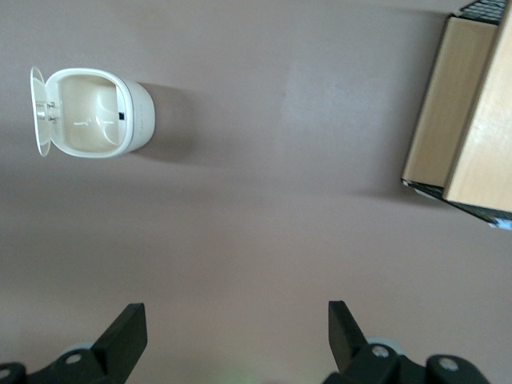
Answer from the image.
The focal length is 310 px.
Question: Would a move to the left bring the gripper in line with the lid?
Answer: Yes.

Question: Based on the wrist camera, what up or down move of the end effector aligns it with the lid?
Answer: About 0.15m up.

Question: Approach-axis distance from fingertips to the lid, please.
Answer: I'd say 0.29m.

